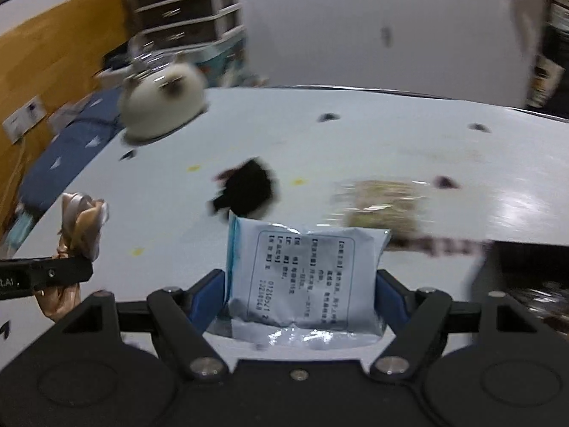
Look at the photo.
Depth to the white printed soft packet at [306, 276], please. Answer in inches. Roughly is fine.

roughly 5 in

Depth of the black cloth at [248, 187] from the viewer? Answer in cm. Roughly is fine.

roughly 35 cm

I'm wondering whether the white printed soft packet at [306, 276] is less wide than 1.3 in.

no

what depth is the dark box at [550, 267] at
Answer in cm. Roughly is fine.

roughly 22 cm

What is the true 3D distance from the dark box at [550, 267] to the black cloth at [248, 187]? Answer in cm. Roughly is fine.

roughly 33 cm

